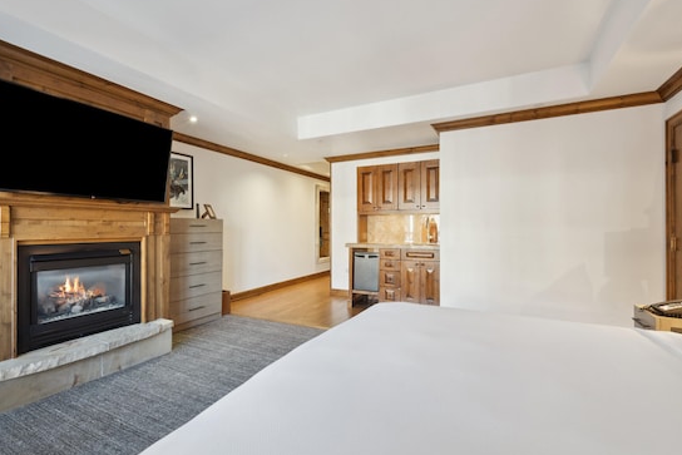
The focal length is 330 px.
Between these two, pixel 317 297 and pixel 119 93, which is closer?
pixel 119 93

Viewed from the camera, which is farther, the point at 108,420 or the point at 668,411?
the point at 108,420

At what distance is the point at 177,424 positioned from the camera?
1.95 meters

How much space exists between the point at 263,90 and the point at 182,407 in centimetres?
304

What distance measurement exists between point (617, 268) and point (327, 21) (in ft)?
11.3

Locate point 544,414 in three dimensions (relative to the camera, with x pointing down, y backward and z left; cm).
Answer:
(48, -85, -52)

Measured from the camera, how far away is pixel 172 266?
3677mm

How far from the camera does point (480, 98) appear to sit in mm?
3467

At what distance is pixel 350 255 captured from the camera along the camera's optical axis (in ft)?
17.1

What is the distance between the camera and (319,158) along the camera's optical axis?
5.92 metres

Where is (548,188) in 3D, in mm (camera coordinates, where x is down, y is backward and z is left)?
(-405, -3475, -2159)

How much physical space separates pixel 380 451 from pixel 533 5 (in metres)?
2.80

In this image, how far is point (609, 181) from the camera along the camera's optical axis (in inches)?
128

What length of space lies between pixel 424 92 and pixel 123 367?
3906 mm

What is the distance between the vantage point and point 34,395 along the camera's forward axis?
2176mm

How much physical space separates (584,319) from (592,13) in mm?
2699

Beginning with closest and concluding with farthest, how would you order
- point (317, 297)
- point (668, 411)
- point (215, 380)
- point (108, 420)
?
point (668, 411)
point (108, 420)
point (215, 380)
point (317, 297)

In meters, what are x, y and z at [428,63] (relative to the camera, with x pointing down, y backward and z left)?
(-1.50, -3.05, -0.80)

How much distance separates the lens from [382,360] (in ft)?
3.87

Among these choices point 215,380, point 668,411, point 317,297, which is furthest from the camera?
point 317,297

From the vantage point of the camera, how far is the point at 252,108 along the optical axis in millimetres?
3765

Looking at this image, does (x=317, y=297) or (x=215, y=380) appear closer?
(x=215, y=380)

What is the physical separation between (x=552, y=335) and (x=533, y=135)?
2735mm
